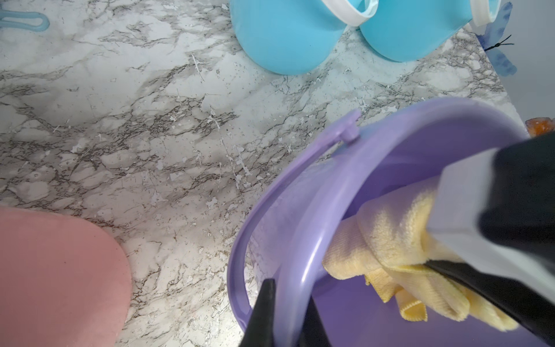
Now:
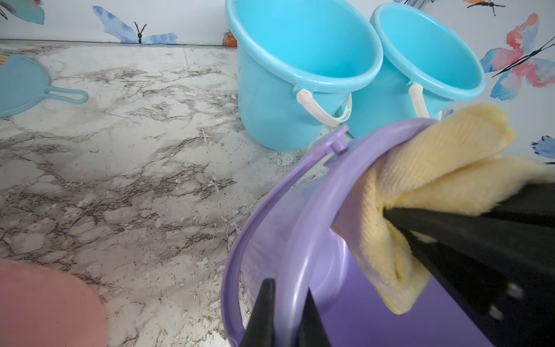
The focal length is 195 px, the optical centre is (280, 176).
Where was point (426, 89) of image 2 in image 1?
out of view
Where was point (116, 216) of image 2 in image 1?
[114, 160]
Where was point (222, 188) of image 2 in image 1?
[223, 124]
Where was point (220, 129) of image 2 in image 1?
[213, 52]
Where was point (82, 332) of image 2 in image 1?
[107, 268]
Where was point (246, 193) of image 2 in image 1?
[251, 128]
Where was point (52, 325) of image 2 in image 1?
[79, 263]
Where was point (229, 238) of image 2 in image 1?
[236, 177]
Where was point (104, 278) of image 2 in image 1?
[116, 221]
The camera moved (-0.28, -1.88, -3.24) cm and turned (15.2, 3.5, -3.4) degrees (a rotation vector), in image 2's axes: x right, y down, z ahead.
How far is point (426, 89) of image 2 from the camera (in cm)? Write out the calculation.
In image 1: out of view, so can't triangulate
Depth by eye ≈ 27.9 cm
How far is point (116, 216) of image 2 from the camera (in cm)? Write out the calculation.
In image 1: (114, 160)
Lens distortion: small
Corrected for the turn = (114, 160) rotated by (-15.2, -3.5, 3.4) degrees = (91, 202)
Parallax in x = 91 - 116 = -25 px
Pixels from centre = 91 - 280 = -189 px
Depth = (focal length × move right - pixels from centre × move ahead) / parallax = (195 × (-0.28) - (-189) × (-3.24)) / (-25) = (-54.6 - 612.36) / (-25) = -666.96 / (-25) = 26.7 cm
